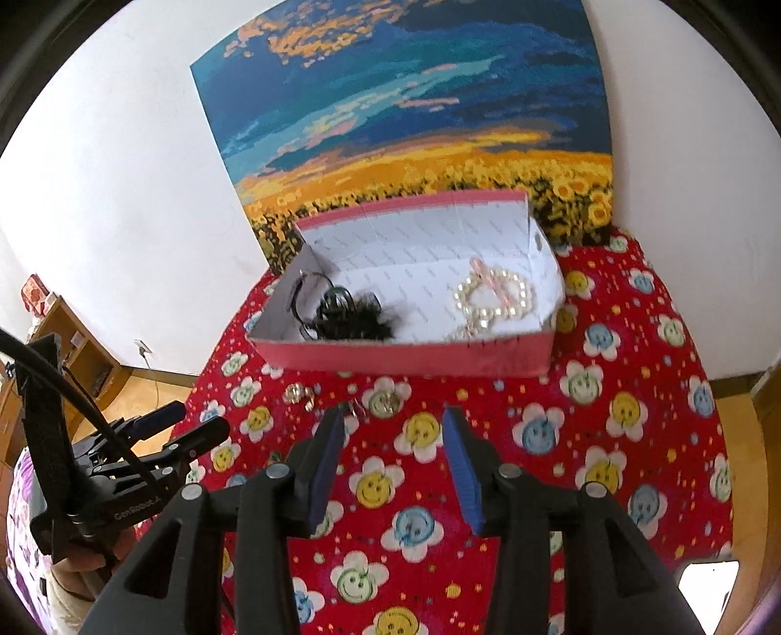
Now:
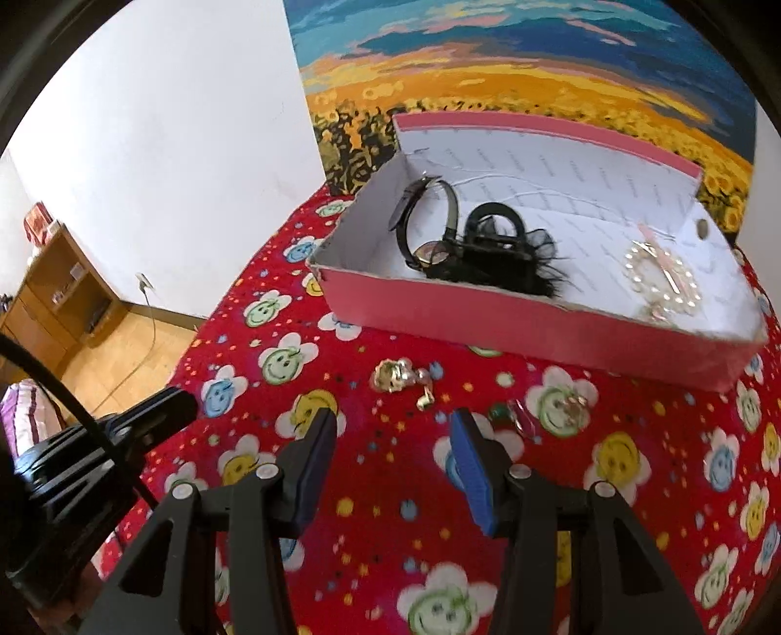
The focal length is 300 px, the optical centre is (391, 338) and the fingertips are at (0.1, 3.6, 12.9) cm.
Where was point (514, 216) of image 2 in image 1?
[347, 293]
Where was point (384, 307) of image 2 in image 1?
[287, 357]
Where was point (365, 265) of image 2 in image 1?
[284, 332]
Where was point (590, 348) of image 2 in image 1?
[406, 363]
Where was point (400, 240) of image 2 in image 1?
[296, 316]
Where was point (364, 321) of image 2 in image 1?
[284, 366]
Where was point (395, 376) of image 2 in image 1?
[295, 394]
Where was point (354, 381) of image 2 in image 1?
[277, 399]
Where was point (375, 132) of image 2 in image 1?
[291, 228]
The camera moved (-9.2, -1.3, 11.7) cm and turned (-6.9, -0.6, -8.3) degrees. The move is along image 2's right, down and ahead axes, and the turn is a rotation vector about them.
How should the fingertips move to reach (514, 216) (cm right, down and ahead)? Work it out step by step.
In image 1: (347, 293)
Lens distortion: too large to triangulate
Depth ≈ 13.5 cm
Right of the camera ≈ 6.3 cm
Down from the camera ≈ -6.3 cm
Offset = (right, down, depth) − fingertips = (6.3, -6.3, 13.5) − (0.1, 3.6, 12.9) = (6.2, -9.9, 0.6) cm
Would the fingertips close on that exact spot? no
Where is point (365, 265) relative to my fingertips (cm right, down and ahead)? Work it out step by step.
In image 1: (284, 332)
Lens distortion: too large to triangulate
Depth ≈ 20.6 cm
Right of the camera = (x − centre x) × depth / focal length = (365 − 391) × 20.6 / 300 = -1.8 cm
Down from the camera = (y − centre y) × depth / focal length = (265 − 338) × 20.6 / 300 = -5.0 cm
Offset = (right, down, depth) − fingertips = (-1.8, -5.0, 20.6) − (0.1, 3.6, 12.9) = (-1.9, -8.6, 7.7) cm
Would the fingertips close on that exact spot? no
